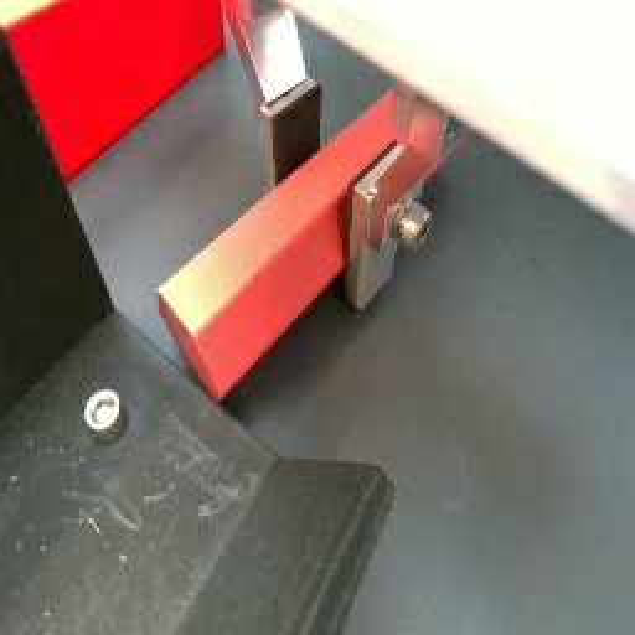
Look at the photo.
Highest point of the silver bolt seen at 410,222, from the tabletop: 39 millimetres
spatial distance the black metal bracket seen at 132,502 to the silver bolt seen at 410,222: 96 millimetres
